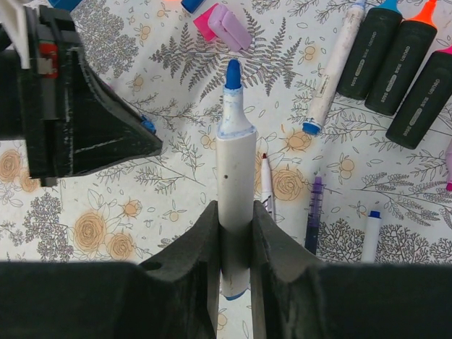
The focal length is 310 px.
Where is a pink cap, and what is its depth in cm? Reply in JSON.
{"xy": [228, 29], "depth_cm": 27.4}
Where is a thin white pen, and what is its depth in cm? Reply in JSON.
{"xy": [314, 121], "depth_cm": 25.4}
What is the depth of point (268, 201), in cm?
26.0
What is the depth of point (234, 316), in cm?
26.0
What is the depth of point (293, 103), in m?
0.276
